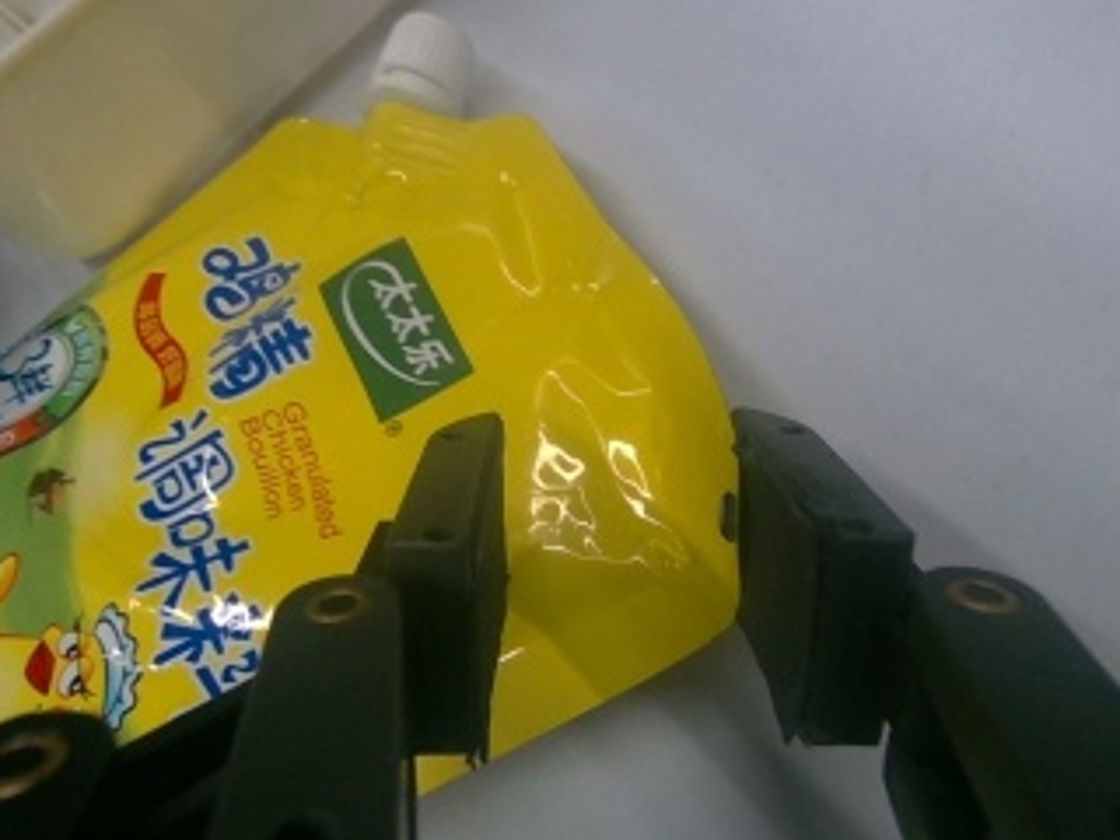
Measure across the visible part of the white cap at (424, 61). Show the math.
Physical size ≈ 2.0 cm
Opposite edges: (379, 57), (473, 66)
Apparent size = √((473 − 379)² + (66 − 57)²) = 94 px
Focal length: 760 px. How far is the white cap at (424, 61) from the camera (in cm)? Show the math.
Depth = focal length × physical size ÷ apparent size = 760 × 2.0 ÷ 94 = 16.2 cm
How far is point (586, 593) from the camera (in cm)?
11.0
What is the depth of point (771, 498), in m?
0.081
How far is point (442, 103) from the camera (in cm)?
15.9
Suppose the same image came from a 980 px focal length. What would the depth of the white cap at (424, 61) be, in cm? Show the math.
Depth = focal length × physical size ÷ apparent size = 980 × 2.0 ÷ 94 = 20.9 cm
